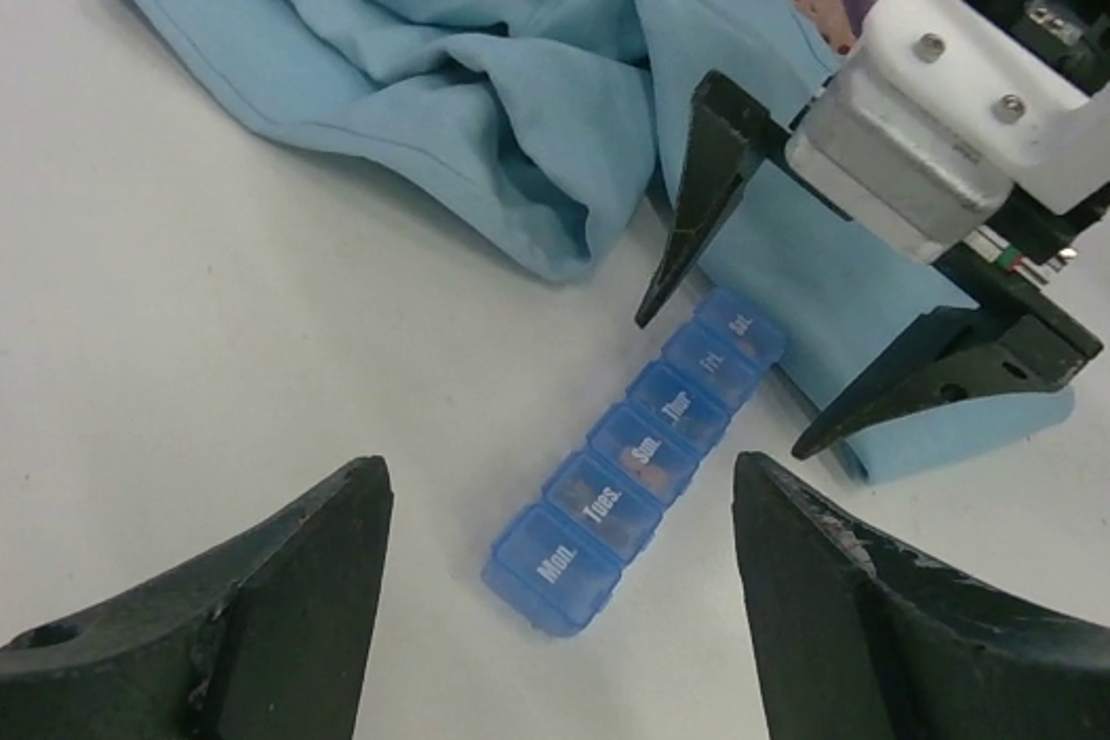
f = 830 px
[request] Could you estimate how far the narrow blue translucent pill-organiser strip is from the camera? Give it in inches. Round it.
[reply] Approximately 10 inches.
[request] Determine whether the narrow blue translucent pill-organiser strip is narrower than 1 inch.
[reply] no
